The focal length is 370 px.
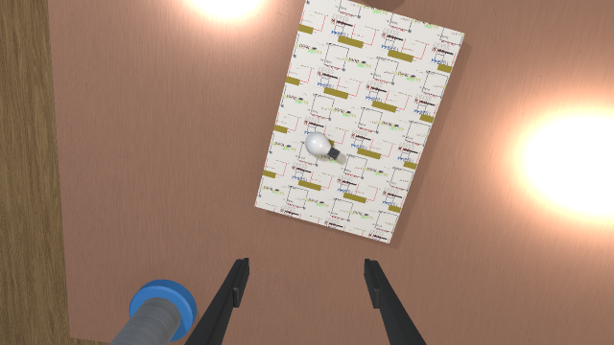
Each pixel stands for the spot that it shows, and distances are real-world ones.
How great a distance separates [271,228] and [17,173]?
1213 millimetres

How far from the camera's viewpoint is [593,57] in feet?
1.338

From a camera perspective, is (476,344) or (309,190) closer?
(309,190)

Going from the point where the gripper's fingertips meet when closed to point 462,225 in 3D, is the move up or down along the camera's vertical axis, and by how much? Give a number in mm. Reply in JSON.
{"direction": "down", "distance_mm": 36}

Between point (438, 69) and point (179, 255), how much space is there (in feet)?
1.319

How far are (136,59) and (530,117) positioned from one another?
18.56 inches

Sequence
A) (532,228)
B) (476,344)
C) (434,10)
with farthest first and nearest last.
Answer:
(476,344) > (532,228) > (434,10)

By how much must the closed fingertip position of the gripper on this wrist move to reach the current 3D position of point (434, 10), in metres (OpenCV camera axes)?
(0.141, -0.211, 0.283)

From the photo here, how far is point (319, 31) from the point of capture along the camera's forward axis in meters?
0.391

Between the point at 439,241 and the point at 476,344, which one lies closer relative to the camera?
the point at 439,241

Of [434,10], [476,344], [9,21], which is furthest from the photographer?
[9,21]

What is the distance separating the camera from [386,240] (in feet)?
1.461

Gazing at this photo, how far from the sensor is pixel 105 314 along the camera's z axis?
0.531m

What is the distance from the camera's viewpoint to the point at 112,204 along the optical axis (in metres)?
0.487

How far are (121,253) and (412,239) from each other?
0.395m

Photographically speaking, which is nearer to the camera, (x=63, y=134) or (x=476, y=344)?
(x=63, y=134)

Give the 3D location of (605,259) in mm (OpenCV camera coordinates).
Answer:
(379, 111, 465)

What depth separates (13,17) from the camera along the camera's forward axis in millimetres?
1116

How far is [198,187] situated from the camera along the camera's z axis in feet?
1.555

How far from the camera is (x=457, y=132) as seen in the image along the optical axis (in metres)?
0.437

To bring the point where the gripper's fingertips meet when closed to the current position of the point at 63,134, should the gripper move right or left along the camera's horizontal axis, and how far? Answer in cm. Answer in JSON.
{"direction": "left", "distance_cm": 31.2}

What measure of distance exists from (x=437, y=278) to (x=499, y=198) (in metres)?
0.131

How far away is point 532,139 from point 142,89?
472 millimetres

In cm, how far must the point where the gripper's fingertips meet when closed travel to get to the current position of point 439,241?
39.3

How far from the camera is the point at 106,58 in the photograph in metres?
0.440

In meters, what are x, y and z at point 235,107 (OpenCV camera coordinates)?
(-0.087, -0.079, 0.445)

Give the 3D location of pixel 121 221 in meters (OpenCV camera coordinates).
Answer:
(-0.250, 0.067, 0.493)
